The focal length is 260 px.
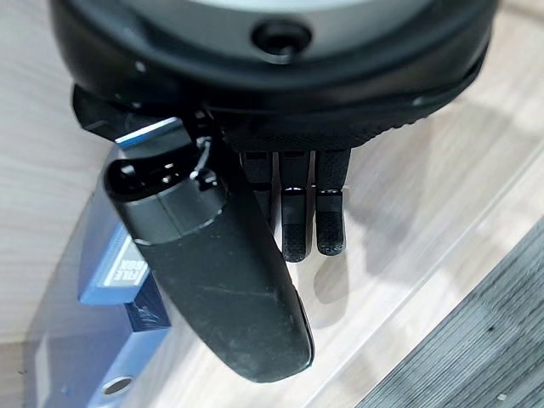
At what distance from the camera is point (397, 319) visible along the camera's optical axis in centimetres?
11.9

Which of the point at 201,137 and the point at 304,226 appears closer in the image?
the point at 201,137

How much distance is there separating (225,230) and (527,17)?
0.127 metres

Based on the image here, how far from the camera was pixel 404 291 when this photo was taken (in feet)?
0.341

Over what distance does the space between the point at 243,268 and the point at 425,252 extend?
0.254 ft

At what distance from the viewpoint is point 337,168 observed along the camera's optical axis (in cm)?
11.5

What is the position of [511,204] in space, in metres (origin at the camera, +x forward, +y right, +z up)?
(0.112, 0.105, 0.003)

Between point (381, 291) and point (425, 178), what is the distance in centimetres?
4.8

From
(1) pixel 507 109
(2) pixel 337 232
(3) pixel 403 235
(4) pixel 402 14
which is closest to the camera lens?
(4) pixel 402 14

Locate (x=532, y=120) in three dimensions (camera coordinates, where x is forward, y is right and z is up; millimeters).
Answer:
(81, 83, 29)

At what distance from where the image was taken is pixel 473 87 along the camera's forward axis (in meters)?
0.081

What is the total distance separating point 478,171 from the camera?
81 millimetres

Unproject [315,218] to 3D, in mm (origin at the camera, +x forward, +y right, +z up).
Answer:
(163, 28, -4)

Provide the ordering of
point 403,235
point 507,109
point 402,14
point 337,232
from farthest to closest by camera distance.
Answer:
point 337,232 > point 403,235 > point 507,109 > point 402,14

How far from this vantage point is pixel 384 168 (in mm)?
118

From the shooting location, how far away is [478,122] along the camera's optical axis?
80 mm

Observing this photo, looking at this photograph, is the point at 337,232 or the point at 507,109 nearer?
the point at 507,109

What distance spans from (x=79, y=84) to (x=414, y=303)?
0.147 m

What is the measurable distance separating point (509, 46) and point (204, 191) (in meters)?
0.106

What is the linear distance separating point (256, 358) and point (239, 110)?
0.060 meters

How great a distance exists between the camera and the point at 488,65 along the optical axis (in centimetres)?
7.8

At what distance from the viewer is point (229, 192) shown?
0.075 m

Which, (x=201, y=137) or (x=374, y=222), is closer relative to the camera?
(x=201, y=137)
